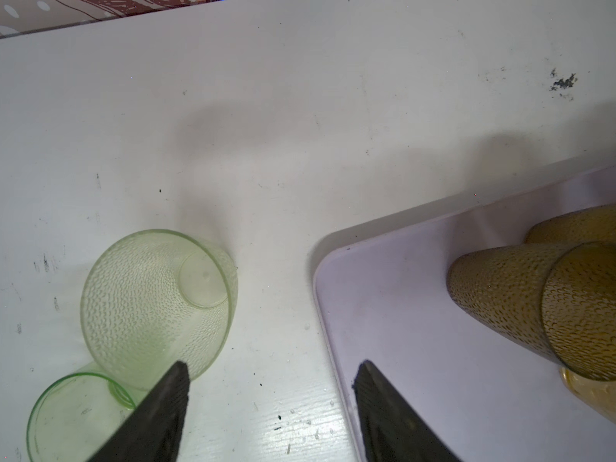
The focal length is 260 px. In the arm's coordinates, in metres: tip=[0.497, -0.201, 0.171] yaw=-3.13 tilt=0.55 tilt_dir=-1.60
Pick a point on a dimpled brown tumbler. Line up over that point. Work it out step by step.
Dimpled brown tumbler: at (559, 295)
Going straight down, the gripper lands at: (265, 297)
Offset right in the image ≈ 0.168 m
Offset up in the image ≈ 0.016 m
Image right, in the arm's axes = (cos(yaw), sin(yaw)) = (cos(-3.13), sin(-3.13)) = (-1.000, -0.012)
Image up, in the arm's axes = (-sin(yaw), cos(yaw)) = (0.012, -1.000)
Move = offset right × image right + offset up × image up = 0.168 × (-1.000, -0.012) + 0.016 × (0.012, -1.000) = (-0.168, -0.018) m
New position = tip + move = (0.497, -0.201) + (-0.168, -0.018) = (0.329, -0.219) m
Distance to move = √((-0.168)² + (-0.018)²) = 0.169 m
Lined up before moving (within 0.02 m)? 0.169 ≥ 0.02, so no
